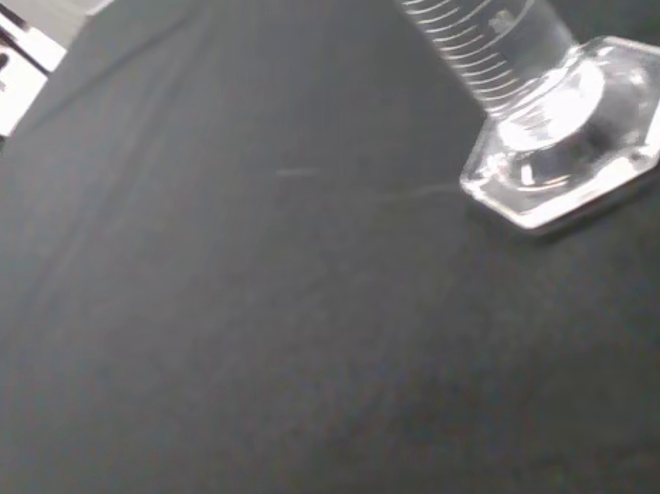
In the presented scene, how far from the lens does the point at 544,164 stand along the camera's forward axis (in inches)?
8.18

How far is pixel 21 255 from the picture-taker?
470 mm

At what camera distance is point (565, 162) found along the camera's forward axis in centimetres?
20.5

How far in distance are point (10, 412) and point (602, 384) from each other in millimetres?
259

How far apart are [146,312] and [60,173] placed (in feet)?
0.737

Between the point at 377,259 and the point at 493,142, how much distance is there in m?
0.048

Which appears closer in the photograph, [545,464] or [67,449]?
[545,464]

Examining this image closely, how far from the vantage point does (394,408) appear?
0.673ft

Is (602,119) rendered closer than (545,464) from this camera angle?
No

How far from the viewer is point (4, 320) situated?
0.424 meters

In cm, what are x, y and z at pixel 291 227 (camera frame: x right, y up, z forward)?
(-1.3, 0.7, 29.3)

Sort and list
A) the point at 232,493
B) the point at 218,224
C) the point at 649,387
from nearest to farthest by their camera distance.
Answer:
the point at 649,387, the point at 232,493, the point at 218,224

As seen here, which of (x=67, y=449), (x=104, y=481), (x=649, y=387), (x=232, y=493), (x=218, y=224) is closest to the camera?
(x=649, y=387)

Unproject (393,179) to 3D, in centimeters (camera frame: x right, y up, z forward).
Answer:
(2.0, 2.1, 26.9)

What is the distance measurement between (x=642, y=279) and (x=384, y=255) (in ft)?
0.276

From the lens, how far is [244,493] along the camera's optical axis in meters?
0.223

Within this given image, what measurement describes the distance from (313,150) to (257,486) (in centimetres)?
13.7

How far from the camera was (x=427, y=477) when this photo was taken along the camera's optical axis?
0.185 metres

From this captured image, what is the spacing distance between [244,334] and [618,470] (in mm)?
141

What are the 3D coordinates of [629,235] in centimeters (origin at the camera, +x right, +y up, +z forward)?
(6.6, 0.3, 18.8)

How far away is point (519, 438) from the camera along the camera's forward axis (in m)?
0.175

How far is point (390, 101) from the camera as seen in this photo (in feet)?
0.989

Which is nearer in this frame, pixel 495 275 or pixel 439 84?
pixel 495 275
